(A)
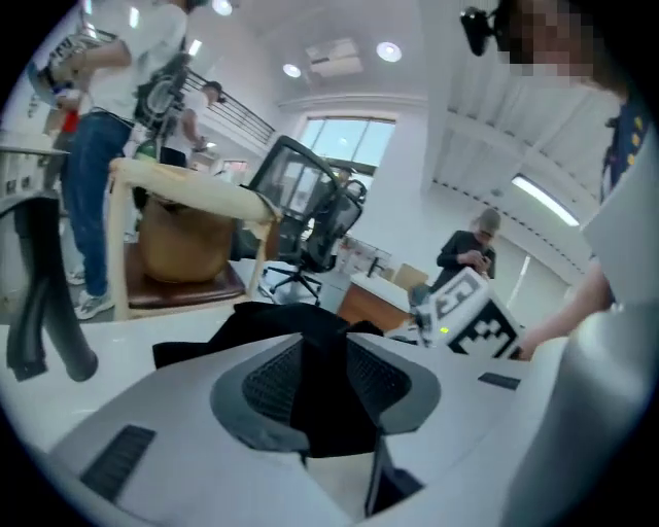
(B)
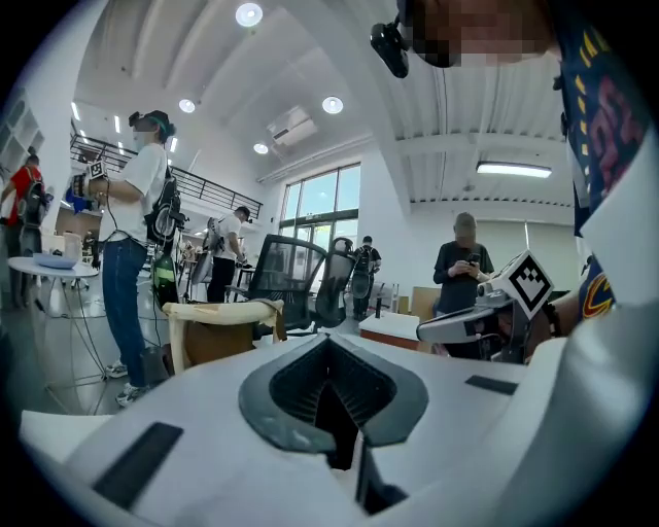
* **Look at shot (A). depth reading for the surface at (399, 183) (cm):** 316
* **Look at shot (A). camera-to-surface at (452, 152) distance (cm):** 176
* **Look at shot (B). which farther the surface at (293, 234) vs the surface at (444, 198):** surface at (293, 234)
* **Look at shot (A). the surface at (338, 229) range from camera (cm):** 137
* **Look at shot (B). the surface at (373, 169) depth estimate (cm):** 384
